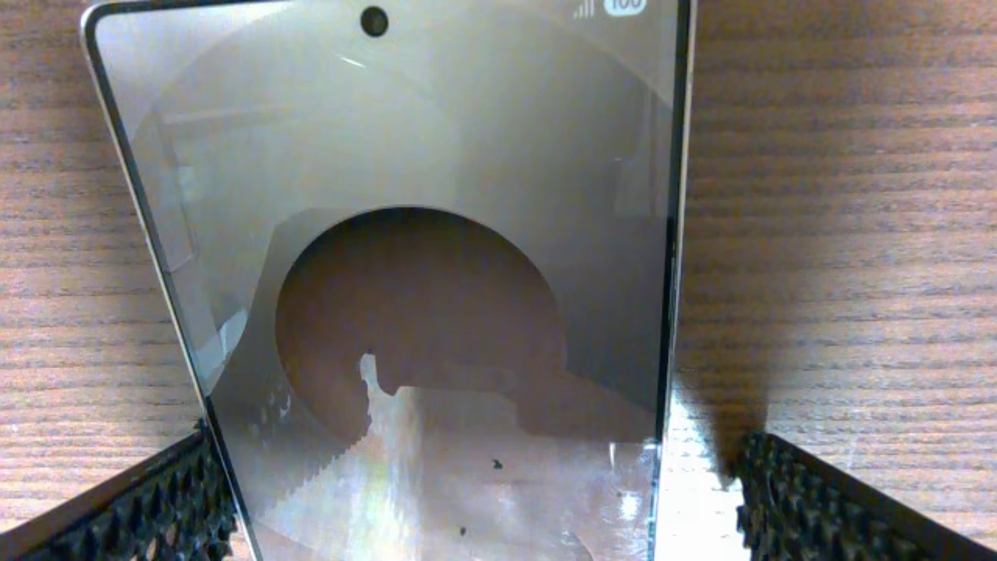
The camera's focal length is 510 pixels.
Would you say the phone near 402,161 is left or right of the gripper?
left
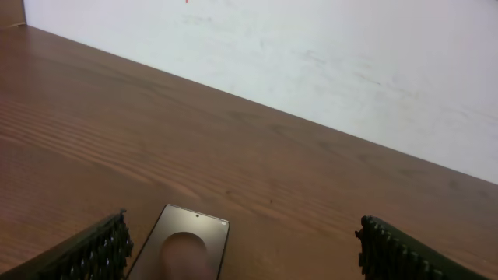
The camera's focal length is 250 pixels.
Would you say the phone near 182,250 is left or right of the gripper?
left
